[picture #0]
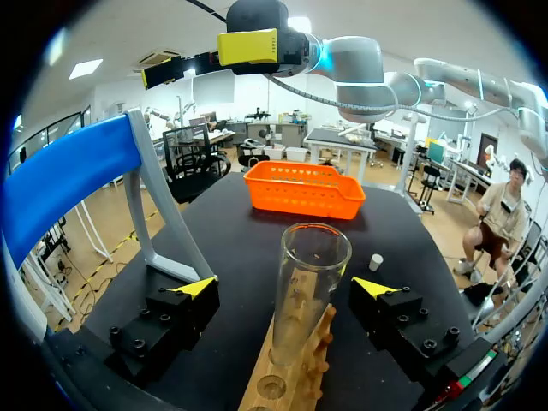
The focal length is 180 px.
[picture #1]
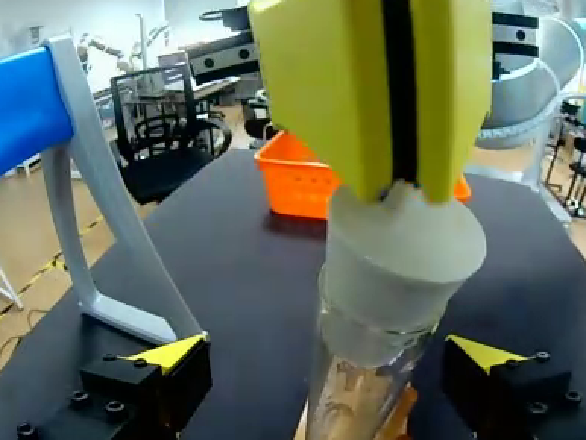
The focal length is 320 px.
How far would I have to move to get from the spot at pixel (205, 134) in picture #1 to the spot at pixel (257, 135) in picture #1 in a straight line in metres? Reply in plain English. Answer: The direct distance between the spot at pixel (205, 134) in picture #1 and the spot at pixel (257, 135) in picture #1 works out to 0.30 meters.
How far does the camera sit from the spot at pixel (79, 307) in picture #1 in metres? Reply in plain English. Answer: The camera depth at the spot at pixel (79, 307) in picture #1 is 0.31 meters.
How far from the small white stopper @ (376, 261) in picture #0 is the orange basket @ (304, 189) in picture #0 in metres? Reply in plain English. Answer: A string stretched from the orange basket @ (304, 189) in picture #0 to the small white stopper @ (376, 261) in picture #0 would measure 0.21 meters.
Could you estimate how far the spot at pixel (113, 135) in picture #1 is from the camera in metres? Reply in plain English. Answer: From where the picture was taken, the spot at pixel (113, 135) in picture #1 is about 3.77 meters away.
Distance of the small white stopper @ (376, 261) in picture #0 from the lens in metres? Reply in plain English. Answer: Looking through the camera, the small white stopper @ (376, 261) in picture #0 is about 0.28 meters away.
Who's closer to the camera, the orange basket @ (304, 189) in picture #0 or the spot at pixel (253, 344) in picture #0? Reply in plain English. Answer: Between the orange basket @ (304, 189) in picture #0 and the spot at pixel (253, 344) in picture #0, the one closer to the camera is the spot at pixel (253, 344) in picture #0.
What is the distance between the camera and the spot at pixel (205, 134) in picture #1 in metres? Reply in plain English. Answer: The camera sees the spot at pixel (205, 134) in picture #1 at a depth of 1.76 meters.
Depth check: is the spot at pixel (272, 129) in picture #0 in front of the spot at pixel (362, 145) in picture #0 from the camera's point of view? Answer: nope
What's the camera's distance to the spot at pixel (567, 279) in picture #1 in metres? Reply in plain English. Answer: The spot at pixel (567, 279) in picture #1 appears at a camera distance of 0.31 meters.
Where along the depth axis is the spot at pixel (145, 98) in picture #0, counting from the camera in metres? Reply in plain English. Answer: From the lens, the spot at pixel (145, 98) in picture #0 is about 3.01 meters away.
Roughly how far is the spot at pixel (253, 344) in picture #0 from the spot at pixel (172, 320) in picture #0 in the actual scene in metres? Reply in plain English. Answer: Measured point to point, the spot at pixel (253, 344) in picture #0 and the spot at pixel (172, 320) in picture #0 are 0.18 meters apart.
